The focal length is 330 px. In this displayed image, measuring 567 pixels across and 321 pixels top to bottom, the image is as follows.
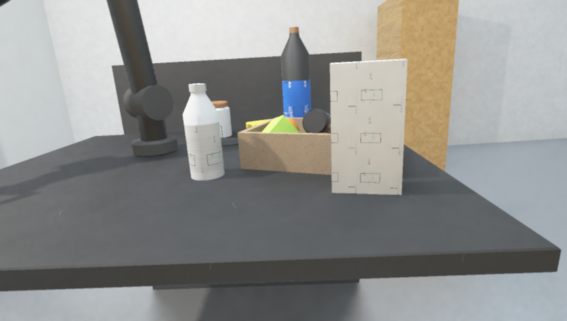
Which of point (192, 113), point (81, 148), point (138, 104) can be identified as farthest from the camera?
point (81, 148)

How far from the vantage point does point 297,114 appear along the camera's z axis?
1030mm

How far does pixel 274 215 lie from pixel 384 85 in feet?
0.78

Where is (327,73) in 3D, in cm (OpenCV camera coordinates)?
(17.3, -34.3, 131.3)

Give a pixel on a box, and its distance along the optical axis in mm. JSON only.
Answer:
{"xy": [368, 126], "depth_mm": 484}

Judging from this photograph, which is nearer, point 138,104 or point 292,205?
point 292,205

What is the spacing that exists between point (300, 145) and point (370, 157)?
0.527ft

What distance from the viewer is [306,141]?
0.61 m

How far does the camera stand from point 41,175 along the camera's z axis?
713 millimetres

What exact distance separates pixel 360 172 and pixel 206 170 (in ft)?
0.93

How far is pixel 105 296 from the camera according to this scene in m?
1.57

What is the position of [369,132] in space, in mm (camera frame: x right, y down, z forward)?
(126, -41, 486)

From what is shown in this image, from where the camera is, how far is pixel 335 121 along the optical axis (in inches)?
19.39

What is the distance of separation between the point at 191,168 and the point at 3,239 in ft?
0.94

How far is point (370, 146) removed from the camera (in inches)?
19.32

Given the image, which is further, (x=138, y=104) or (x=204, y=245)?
(x=138, y=104)

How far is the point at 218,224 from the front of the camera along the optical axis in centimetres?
43.9

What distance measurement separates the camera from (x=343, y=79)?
474 millimetres

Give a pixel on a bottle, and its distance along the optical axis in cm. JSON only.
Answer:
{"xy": [202, 136], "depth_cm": 60.0}
